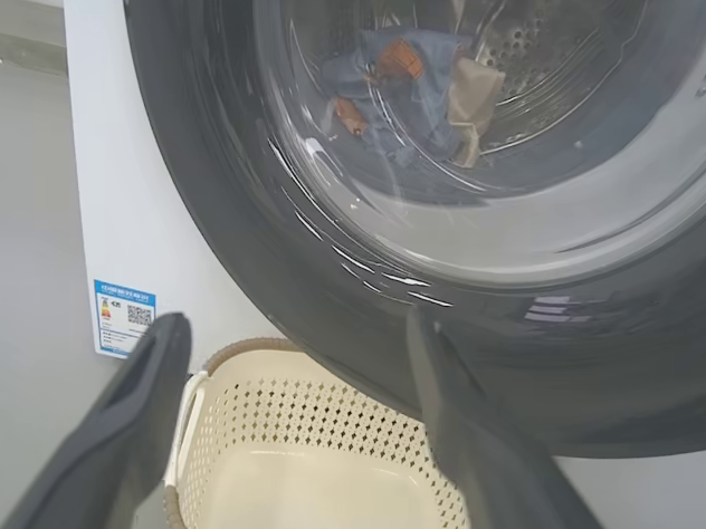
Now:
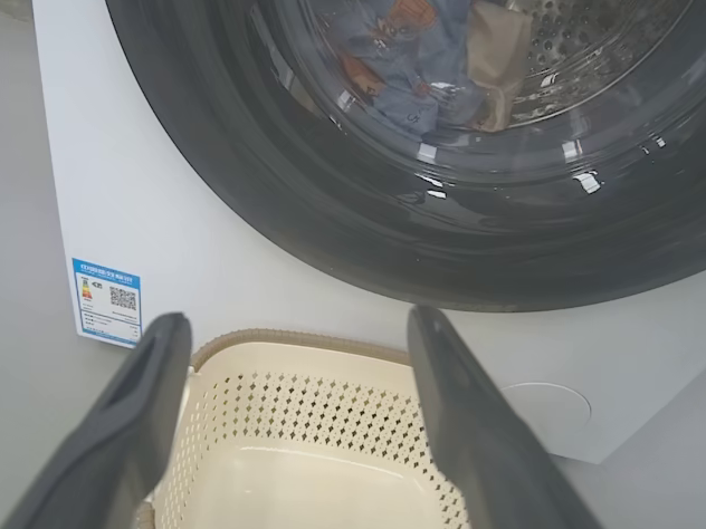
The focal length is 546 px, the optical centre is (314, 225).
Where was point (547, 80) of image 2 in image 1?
[517, 108]
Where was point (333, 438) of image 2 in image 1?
[334, 440]
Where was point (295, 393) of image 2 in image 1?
[298, 398]
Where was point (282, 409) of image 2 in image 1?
[286, 414]
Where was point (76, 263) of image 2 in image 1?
[97, 285]
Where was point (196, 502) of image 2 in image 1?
[211, 502]
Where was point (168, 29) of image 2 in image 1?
[187, 78]
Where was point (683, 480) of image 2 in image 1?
[658, 470]
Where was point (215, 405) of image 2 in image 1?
[225, 410]
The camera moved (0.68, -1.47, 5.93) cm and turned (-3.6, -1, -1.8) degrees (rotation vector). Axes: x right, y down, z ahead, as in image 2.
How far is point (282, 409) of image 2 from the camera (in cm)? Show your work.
In image 1: (286, 414)
Lens distortion: small
With the camera's turn undone = (286, 414) rotated by (3.6, 1, 1.8) degrees = (291, 375)
Disparity in y = 375 - 409 = -34 px
Pixels from centre = 375 - 225 = 150 px
Depth = (focal length · move down - pixels from centre · move ahead) / disparity = (546 · (-1.47) - 150 · 5.93) / (-34) = (-802.62 - 889.5) / (-34) = -1692.12 / (-34) = 49.8 cm
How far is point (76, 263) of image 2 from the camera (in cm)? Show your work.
In image 1: (97, 285)
Lens distortion: small
With the camera's turn undone = (97, 285) rotated by (3.6, 1, 1.8) degrees = (108, 244)
Disparity in x = 108 - 76 = 32 px
Pixels from centre = 108 - 314 = -206 px
Depth = (focal length · move right - pixels from centre · move ahead) / disparity = (546 · 0.68 - (-206) · 5.93) / 32 = (371.28 - (-1221.58)) / 32 = 1592.86 / 32 = 49.8 cm
